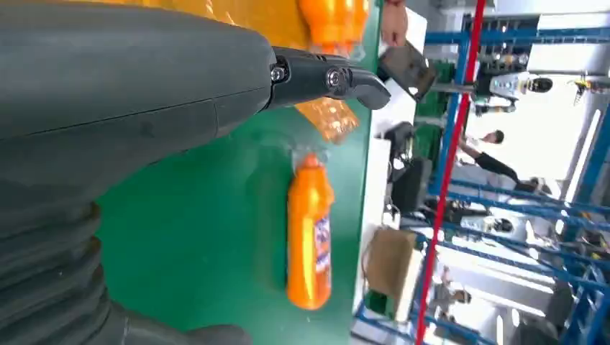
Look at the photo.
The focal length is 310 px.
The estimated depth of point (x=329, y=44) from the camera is 0.421 meters.
